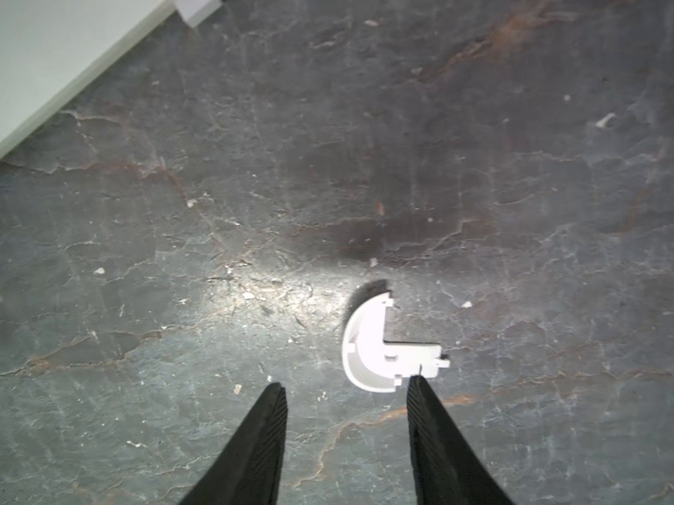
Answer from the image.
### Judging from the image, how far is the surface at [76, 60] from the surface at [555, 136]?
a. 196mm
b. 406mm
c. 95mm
a. 196mm

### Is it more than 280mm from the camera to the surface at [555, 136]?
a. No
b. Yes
a. No

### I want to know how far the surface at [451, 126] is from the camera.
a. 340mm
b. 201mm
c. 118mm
c. 118mm

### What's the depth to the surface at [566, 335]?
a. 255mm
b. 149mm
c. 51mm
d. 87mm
b. 149mm

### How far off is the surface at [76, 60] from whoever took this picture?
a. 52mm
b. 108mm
b. 108mm

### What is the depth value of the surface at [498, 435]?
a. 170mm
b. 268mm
a. 170mm

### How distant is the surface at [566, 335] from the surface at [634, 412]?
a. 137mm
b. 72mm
b. 72mm

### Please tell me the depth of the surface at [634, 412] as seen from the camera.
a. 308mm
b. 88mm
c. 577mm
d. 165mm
d. 165mm

